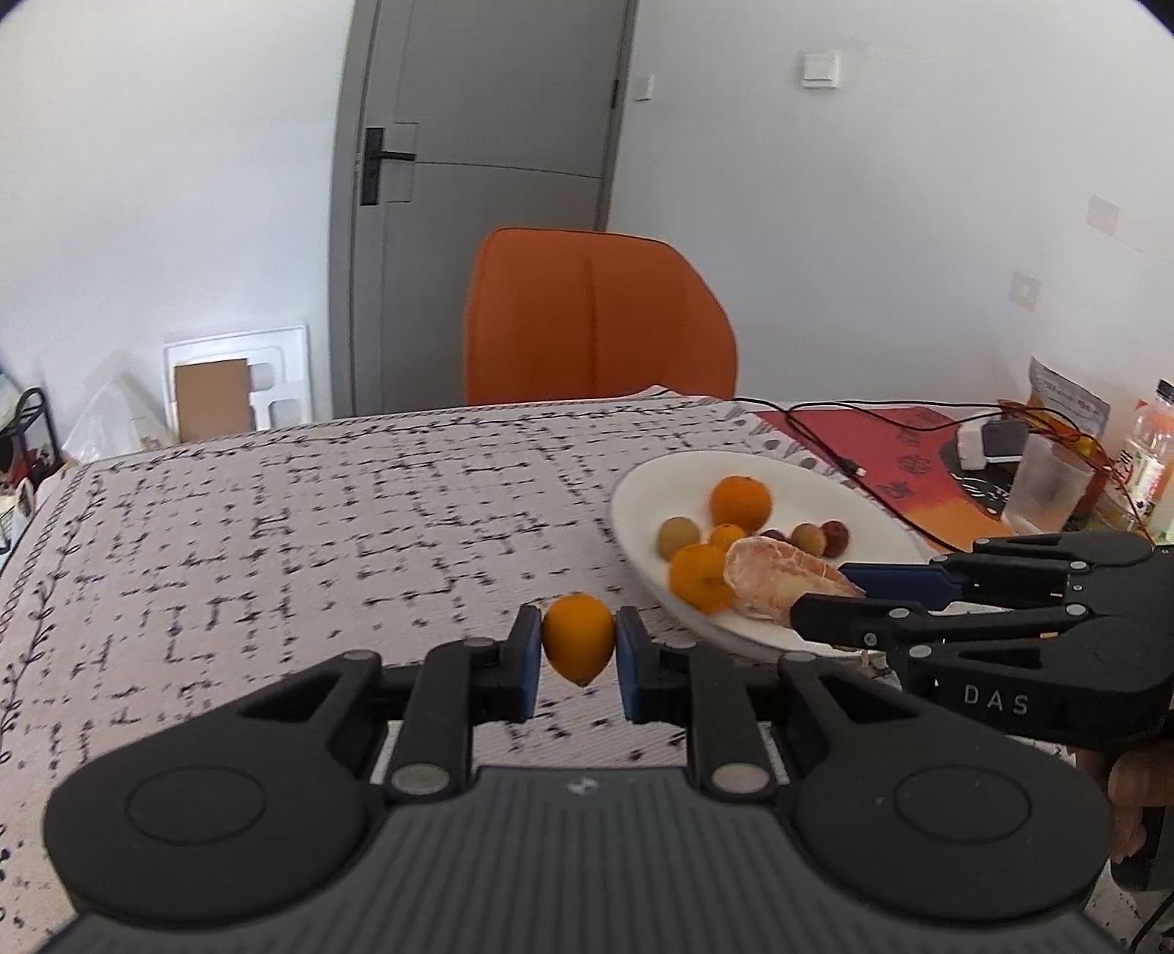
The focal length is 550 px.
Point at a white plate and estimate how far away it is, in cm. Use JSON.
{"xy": [674, 485], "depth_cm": 36.3}
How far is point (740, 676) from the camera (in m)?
0.09
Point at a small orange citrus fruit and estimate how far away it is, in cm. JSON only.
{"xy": [577, 624], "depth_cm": 13.8}
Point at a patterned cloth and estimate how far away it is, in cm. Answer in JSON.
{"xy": [181, 577], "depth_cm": 25.0}
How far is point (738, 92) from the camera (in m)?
1.05
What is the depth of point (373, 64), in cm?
109.6
